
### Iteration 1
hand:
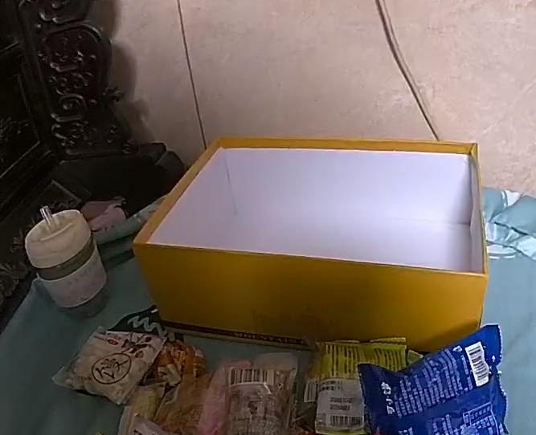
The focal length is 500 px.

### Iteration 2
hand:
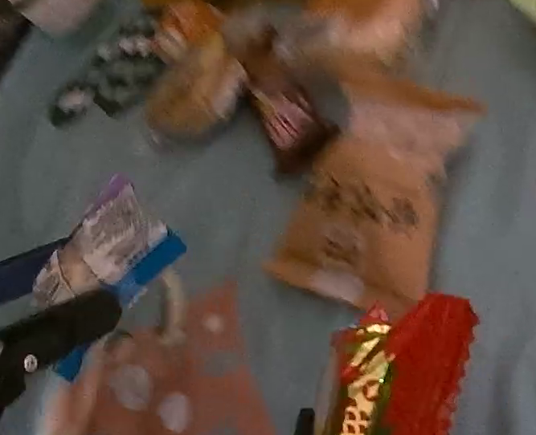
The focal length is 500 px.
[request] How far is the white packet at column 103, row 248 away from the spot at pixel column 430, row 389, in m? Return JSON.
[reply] {"answer_m": 0.127}
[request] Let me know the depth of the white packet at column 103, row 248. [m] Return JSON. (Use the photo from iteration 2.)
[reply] {"answer_m": 0.172}
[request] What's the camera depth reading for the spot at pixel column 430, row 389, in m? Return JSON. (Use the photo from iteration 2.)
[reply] {"answer_m": 0.084}
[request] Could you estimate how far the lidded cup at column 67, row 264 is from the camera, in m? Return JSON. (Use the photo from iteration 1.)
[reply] {"answer_m": 0.522}
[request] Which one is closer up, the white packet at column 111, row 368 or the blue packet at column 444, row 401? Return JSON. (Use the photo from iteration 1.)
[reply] {"answer": "blue packet"}
